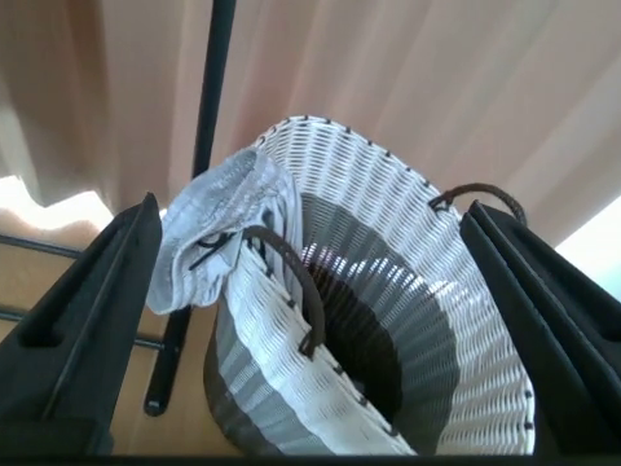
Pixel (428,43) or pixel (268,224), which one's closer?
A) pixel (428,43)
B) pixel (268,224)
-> B
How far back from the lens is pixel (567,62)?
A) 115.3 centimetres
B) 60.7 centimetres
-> B
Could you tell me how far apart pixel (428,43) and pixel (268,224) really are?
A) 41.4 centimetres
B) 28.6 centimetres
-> A
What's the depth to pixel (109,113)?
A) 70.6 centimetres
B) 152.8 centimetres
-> A
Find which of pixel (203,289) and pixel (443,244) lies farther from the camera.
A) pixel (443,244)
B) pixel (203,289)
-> A
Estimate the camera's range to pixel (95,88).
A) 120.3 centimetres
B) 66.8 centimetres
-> B
